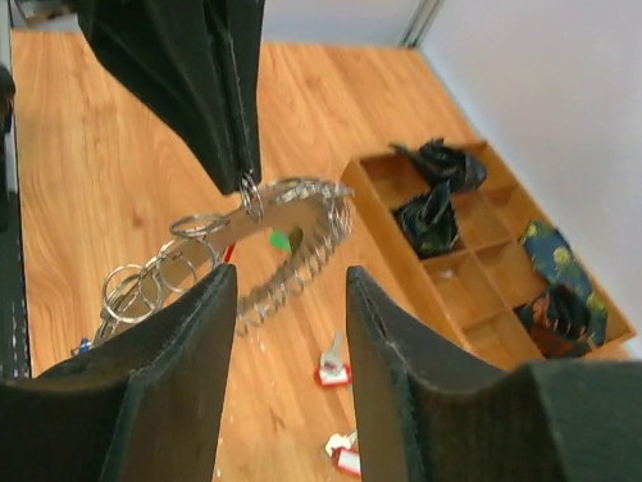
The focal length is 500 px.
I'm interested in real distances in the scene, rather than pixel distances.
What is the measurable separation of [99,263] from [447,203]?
0.41 m

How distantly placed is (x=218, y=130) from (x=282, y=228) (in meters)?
0.07

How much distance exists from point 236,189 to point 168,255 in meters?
0.04

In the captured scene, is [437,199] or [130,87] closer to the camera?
[130,87]

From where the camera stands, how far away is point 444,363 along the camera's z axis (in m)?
0.08

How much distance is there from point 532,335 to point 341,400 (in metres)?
0.24

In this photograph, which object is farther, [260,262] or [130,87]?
[260,262]

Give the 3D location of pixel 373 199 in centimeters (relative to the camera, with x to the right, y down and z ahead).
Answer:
(6.7, -5.4, 64.3)

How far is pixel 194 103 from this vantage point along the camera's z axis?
167 mm

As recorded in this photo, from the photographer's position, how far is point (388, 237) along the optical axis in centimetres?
63.1

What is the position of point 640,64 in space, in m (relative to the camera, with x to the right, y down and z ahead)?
(0.421, -0.233, 0.648)

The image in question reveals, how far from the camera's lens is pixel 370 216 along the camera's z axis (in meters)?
0.66

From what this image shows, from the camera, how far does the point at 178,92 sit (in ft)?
0.58

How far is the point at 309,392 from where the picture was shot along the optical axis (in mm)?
513

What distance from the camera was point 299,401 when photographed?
0.51m

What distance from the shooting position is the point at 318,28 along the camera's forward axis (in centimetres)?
92.5

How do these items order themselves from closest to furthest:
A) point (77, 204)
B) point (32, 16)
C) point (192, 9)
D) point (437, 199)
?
point (192, 9)
point (32, 16)
point (77, 204)
point (437, 199)

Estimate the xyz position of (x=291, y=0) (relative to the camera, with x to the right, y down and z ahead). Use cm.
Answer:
(-5.2, -42.3, 85.0)

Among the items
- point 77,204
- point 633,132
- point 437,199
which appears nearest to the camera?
point 77,204

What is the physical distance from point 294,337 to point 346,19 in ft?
2.15

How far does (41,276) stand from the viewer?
19.21 inches

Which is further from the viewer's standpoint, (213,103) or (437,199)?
(437,199)

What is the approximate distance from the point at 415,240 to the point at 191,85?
0.47 m
